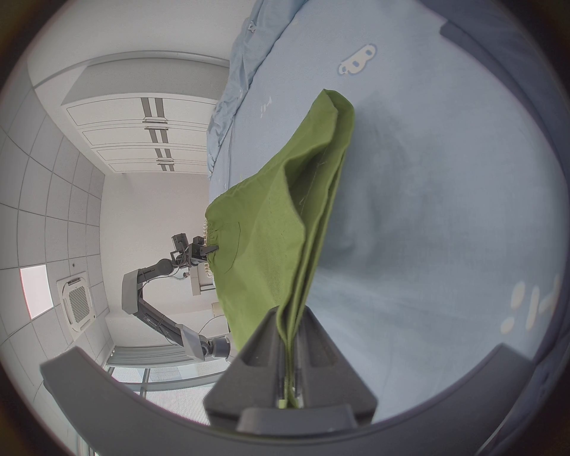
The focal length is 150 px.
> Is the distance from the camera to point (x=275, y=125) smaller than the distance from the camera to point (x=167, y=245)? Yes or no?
Yes.
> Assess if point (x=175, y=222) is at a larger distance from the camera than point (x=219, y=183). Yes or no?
Yes.
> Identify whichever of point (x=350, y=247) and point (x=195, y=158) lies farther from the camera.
Point (x=195, y=158).
